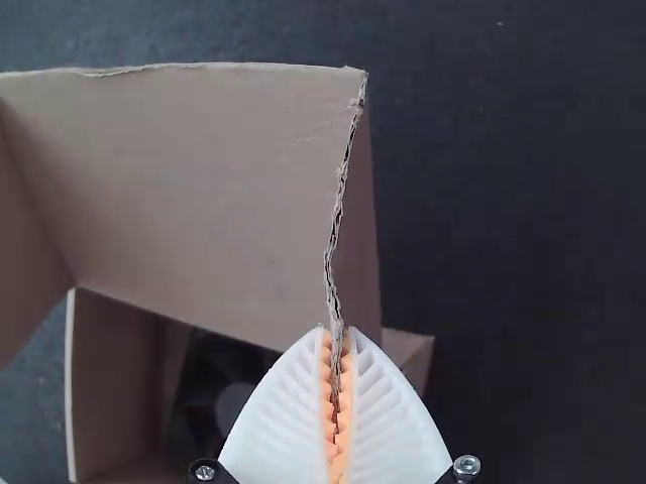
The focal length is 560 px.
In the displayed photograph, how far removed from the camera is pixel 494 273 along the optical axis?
0.280 m

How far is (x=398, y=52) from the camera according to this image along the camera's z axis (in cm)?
29.8

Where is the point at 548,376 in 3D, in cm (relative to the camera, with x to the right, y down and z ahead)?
(11.6, 6.5, 26.9)

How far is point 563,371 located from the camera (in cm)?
26.6

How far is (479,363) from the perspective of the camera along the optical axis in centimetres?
28.2

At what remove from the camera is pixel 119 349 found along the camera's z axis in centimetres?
30.6

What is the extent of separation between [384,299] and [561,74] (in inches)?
6.37

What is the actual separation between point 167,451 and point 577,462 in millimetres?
248

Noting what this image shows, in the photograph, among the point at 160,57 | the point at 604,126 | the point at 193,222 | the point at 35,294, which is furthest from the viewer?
the point at 160,57

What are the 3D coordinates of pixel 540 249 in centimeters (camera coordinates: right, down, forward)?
(10.9, -0.2, 27.2)

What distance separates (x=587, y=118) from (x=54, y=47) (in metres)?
0.417

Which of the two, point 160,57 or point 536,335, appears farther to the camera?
point 160,57

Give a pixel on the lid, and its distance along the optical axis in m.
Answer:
[217, 398], 0.303 m

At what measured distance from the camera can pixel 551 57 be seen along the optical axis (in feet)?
0.880

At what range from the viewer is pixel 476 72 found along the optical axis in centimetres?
28.3

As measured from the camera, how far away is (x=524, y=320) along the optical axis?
275mm

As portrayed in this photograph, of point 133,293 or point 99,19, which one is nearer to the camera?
point 133,293

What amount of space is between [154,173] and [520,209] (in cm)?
18.4
